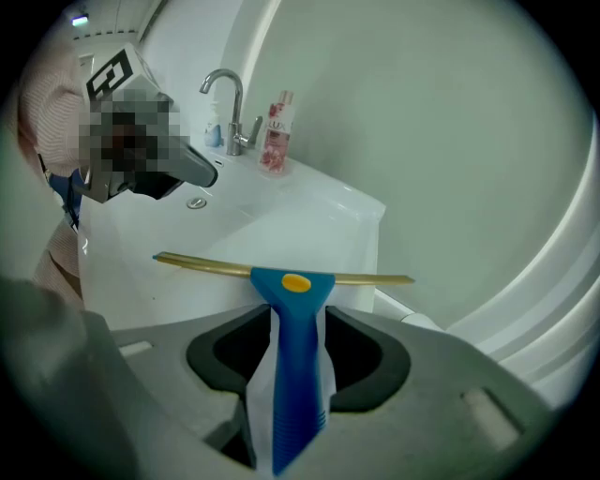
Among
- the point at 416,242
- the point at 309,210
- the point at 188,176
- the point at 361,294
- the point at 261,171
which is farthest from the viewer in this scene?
the point at 416,242

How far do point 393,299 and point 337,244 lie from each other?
586 millimetres

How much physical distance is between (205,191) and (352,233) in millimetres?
529

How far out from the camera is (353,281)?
181mm

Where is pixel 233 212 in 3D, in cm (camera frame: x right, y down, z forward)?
(-20.9, -8.6, 42.5)

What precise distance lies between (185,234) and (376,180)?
0.612m

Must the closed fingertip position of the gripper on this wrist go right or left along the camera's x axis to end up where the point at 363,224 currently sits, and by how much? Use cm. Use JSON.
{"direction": "right", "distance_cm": 16.5}

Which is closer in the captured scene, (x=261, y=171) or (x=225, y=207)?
(x=261, y=171)

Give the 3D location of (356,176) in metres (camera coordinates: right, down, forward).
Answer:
(0.196, -0.214, 0.444)

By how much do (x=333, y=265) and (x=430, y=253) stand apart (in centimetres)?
47.2

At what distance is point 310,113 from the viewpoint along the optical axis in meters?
0.409

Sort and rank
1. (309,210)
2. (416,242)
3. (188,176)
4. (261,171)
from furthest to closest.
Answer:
1. (416,242)
2. (261,171)
3. (309,210)
4. (188,176)

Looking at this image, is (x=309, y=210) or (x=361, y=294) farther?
(x=309, y=210)

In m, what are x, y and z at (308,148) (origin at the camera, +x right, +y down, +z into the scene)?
(0.035, -0.339, 0.477)

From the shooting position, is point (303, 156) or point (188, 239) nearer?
point (188, 239)

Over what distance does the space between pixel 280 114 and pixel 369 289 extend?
1.344 feet

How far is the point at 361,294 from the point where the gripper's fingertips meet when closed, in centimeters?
11.6

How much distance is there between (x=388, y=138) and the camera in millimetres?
336

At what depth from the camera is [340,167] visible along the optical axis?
456 millimetres

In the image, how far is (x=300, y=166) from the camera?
1.302 ft

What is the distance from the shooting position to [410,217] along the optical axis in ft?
1.337

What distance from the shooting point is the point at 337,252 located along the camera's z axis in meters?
0.239

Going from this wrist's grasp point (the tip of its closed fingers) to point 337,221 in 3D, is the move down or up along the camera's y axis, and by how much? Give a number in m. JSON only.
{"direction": "up", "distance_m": 0.093}

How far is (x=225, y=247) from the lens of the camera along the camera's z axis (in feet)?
0.627

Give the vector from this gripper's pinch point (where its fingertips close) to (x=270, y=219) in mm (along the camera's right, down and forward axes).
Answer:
(-47, -89, 154)

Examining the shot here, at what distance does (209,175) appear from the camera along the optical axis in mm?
136

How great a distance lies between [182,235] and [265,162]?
0.313 meters
